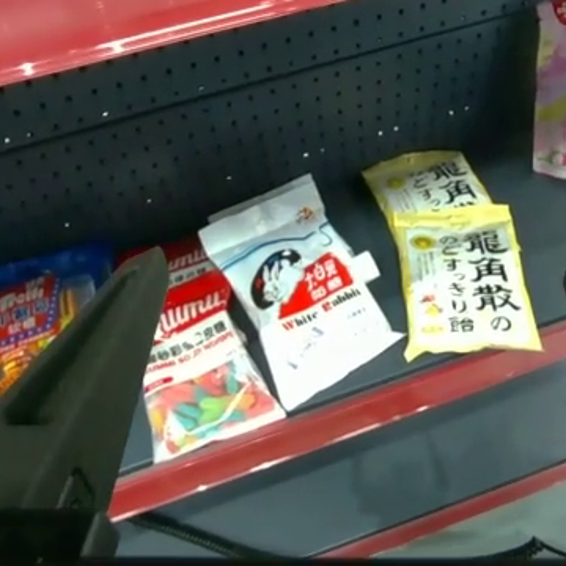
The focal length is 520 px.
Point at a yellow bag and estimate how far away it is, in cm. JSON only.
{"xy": [469, 308], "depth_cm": 52.2}
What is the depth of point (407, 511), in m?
0.813
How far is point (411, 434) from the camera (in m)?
0.877
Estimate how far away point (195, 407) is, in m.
0.492
